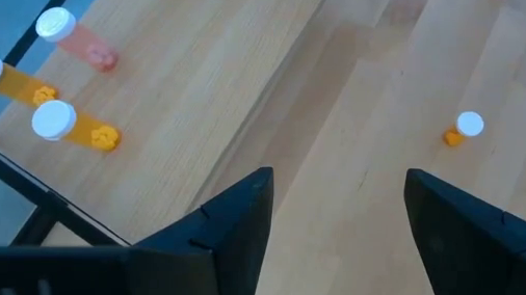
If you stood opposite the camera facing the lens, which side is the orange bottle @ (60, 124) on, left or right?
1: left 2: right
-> 2
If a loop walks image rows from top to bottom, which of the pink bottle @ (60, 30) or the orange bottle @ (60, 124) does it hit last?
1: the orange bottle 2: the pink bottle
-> 1
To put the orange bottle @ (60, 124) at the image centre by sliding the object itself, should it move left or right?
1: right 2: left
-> 1
